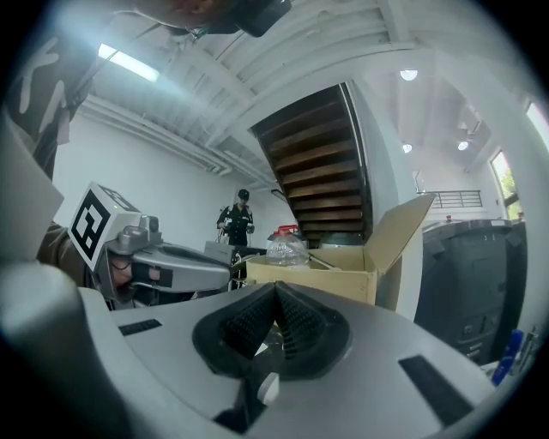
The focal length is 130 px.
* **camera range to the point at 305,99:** 1.11m
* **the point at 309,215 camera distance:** 2.38m
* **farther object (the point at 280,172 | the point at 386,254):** The point at 280,172
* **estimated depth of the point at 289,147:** 1.68m
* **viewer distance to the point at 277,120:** 1.41m
